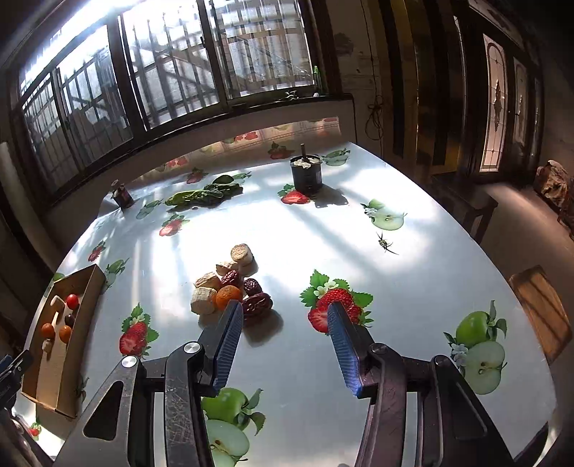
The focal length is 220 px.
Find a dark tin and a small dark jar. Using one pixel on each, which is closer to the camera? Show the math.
Dark tin: pixel (306, 173), depth ≈ 38.9 cm
Small dark jar: pixel (123, 196), depth ≈ 58.3 cm
Depths: 38.9 < 58.3
Closer: dark tin
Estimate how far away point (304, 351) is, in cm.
19.5
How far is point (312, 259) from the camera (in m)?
0.283
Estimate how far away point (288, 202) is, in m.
0.400
